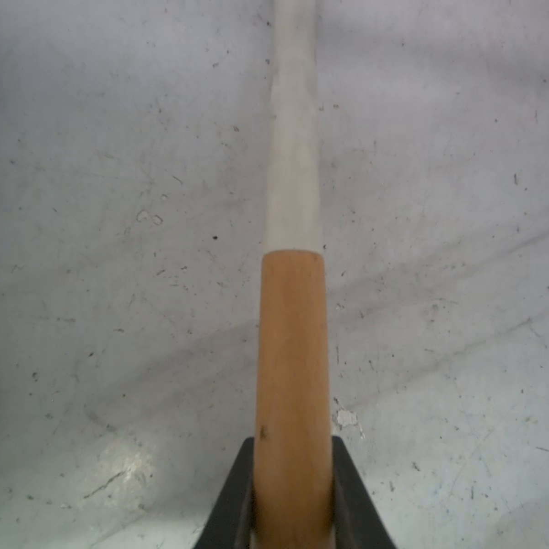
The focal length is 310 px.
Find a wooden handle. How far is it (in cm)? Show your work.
Pixel: (292, 427)
Edges: (256, 399), (328, 399)
Apparent size = 328 - 256 = 72 px
Actual size: about 1.9 cm
Distance = focal length * actual size / apparent size = 310 * 1.9 / 72 = 8.2 cm
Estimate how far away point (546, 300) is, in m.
0.14
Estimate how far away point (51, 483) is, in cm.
10.2
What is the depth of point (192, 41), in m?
0.11
